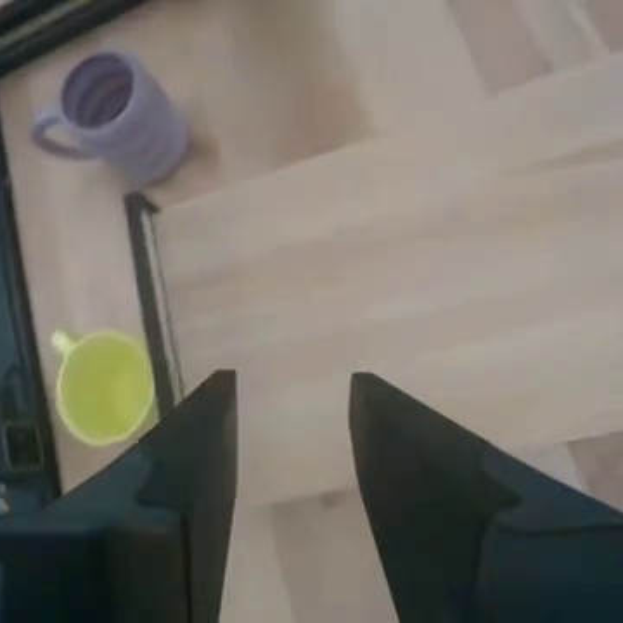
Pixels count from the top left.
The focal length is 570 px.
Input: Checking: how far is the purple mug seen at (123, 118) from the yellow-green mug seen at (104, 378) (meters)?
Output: The distance of the purple mug seen at (123, 118) from the yellow-green mug seen at (104, 378) is about 0.215 meters.
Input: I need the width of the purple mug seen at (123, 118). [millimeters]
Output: The purple mug seen at (123, 118) is roughly 85 millimeters across.
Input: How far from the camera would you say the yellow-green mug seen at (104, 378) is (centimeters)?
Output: Along the camera's viewing axis, the yellow-green mug seen at (104, 378) is 46.7 centimeters out.
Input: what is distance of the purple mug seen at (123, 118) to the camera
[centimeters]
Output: The purple mug seen at (123, 118) lies at roughly 46.2 centimeters from the camera.
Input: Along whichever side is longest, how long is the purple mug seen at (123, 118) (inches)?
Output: Tip to tip, the purple mug seen at (123, 118) measures about 4.8 inches.
